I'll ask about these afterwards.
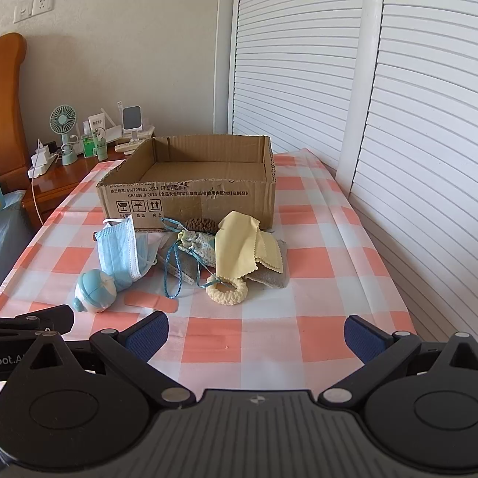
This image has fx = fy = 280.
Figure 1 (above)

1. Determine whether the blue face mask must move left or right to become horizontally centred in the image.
Right.
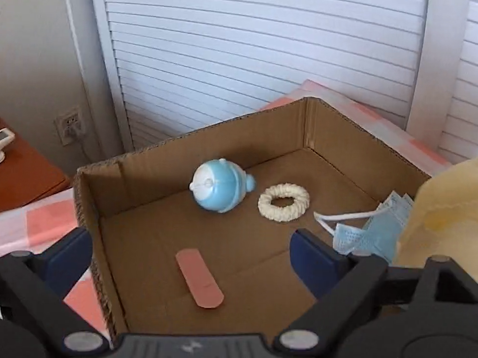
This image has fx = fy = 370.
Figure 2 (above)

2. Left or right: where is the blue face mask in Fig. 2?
Right.
